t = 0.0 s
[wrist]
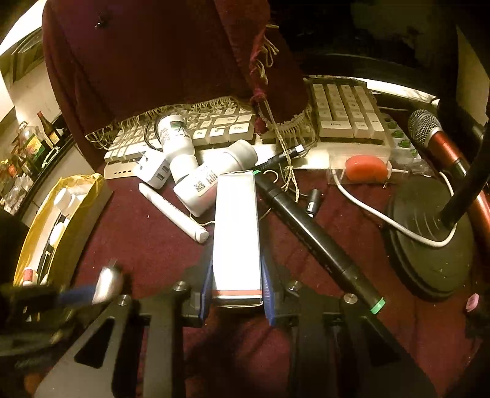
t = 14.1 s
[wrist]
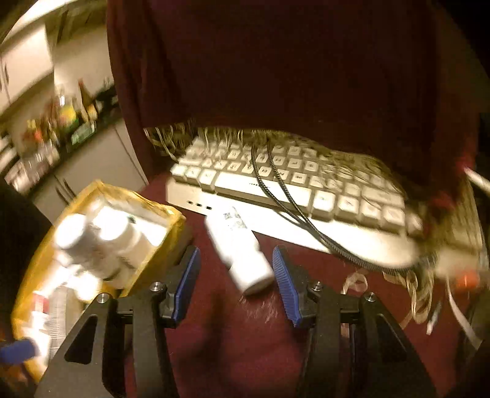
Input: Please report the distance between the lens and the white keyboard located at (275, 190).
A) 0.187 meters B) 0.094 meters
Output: A
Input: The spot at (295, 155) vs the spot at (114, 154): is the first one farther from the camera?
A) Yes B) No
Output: B
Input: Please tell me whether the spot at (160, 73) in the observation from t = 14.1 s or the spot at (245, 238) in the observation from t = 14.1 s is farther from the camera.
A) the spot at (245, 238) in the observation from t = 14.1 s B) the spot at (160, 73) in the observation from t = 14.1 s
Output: B
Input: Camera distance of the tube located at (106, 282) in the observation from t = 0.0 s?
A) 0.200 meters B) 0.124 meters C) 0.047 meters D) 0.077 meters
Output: B
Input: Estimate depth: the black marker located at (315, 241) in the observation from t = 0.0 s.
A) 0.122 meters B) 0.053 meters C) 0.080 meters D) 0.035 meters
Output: A
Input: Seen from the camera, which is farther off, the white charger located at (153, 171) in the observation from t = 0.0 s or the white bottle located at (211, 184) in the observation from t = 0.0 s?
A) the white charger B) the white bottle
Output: A
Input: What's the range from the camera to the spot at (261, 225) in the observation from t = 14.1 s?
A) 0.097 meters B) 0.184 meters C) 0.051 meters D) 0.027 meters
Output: B
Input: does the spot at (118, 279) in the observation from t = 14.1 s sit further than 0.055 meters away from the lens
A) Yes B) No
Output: A
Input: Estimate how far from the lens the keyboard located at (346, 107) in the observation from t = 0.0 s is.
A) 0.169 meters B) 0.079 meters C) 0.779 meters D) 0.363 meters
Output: A
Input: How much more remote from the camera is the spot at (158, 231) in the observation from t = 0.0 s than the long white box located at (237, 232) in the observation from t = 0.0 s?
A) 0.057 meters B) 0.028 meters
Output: A
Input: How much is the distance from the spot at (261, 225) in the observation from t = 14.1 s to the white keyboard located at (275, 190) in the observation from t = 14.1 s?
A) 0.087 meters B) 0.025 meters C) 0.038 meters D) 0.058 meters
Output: C
